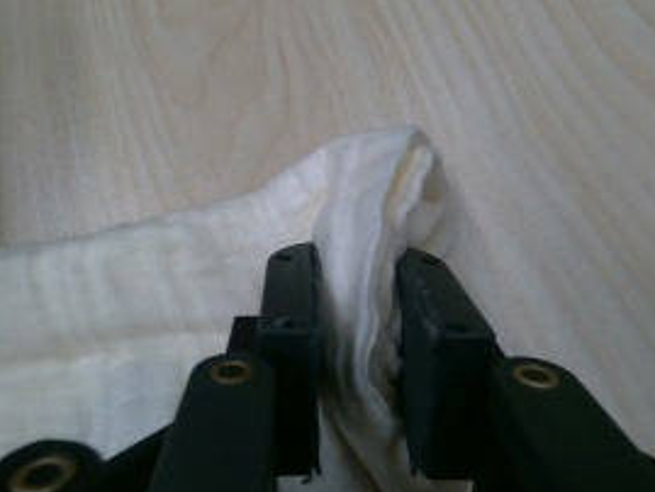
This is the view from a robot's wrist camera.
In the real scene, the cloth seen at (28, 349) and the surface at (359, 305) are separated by 6cm, point to point.
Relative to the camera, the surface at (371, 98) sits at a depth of 14cm.
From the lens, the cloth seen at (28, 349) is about 10cm away.
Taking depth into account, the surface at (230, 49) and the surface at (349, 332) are 10cm apart.
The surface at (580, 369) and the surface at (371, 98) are 8cm apart.
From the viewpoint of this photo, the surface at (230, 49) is 15cm away.
